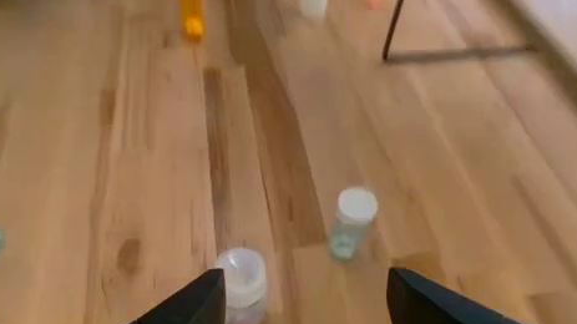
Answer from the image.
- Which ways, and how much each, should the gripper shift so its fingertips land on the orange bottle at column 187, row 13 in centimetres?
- For the jaws to reach the orange bottle at column 187, row 13, they need to travel 10.8 centimeters left, 10.8 centimeters up and 39.2 centimeters forward.
